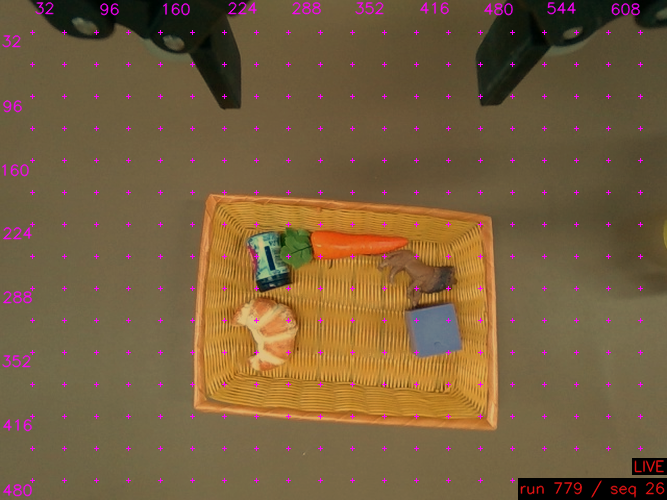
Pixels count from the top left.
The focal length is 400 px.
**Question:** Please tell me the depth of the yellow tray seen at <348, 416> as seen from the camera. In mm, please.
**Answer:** I'd estimate 505 millimeters.

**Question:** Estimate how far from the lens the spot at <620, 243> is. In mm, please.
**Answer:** The spot at <620, 243> sits about 600 millimeters away.

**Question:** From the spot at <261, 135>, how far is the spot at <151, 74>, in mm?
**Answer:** approx 200 millimeters

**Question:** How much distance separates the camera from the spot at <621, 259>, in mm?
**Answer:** 598 millimeters from the camera.

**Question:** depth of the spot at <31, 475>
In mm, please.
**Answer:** It's about 550 millimeters away.

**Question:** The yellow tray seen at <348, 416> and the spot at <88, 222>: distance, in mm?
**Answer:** roughly 464 millimeters

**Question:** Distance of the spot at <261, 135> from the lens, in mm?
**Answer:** Around 610 millimeters.

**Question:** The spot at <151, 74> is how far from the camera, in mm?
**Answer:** Approximately 621 millimeters.

